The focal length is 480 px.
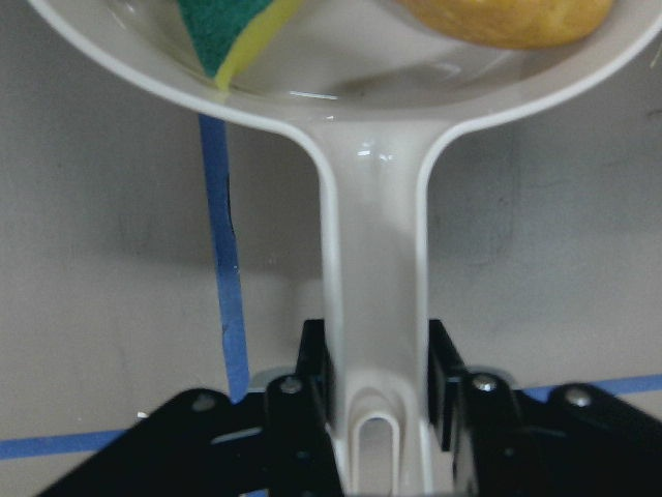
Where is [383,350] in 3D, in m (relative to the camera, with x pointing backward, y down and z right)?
(-0.142, 0.031, 0.014)

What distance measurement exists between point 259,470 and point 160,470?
0.081ft

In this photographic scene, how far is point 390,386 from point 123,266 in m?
0.128

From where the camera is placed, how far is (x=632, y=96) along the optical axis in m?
0.219

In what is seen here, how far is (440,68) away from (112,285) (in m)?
0.160

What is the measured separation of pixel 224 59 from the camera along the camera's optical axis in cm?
15.9

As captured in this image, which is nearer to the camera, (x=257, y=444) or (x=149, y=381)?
(x=257, y=444)

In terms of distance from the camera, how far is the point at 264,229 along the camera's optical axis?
21.0cm

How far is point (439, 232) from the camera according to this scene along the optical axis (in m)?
0.219

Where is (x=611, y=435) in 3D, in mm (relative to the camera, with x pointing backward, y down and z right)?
(-94, 37, 54)

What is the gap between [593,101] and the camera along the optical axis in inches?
8.54

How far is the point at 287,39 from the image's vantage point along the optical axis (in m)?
0.170

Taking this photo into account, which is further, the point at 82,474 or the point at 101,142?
the point at 101,142

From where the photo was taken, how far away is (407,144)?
139mm

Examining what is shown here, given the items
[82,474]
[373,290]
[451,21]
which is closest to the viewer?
[82,474]

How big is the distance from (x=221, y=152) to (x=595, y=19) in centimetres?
14.4

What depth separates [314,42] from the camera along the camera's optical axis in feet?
0.564

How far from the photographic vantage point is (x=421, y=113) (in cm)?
15.5

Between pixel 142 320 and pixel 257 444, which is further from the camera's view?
pixel 142 320

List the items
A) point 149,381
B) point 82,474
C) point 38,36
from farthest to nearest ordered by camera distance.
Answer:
point 149,381, point 38,36, point 82,474

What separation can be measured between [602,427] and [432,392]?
4.6 cm

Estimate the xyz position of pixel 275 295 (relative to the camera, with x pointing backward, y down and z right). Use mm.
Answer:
(-215, 22, -27)

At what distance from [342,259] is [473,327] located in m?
0.114
